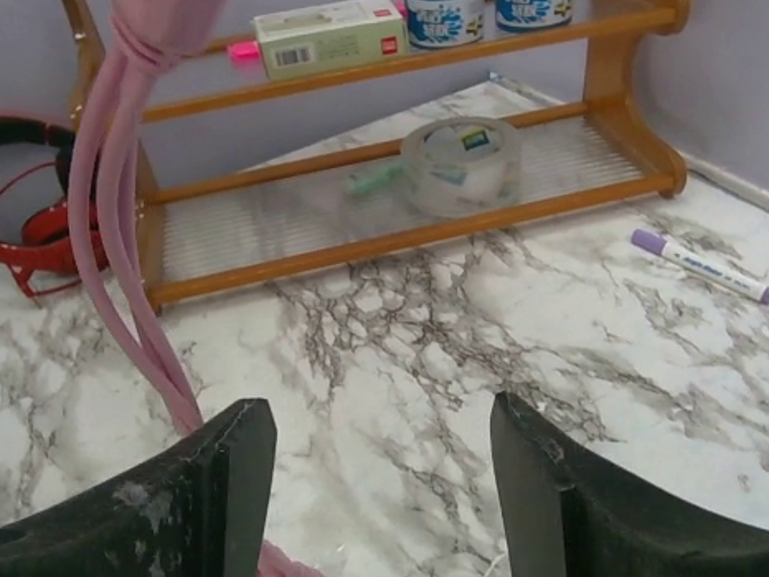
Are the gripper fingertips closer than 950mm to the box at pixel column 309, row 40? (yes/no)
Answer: Yes.
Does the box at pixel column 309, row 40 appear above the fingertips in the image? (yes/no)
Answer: Yes.
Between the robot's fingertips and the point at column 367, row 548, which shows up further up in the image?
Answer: The robot's fingertips.
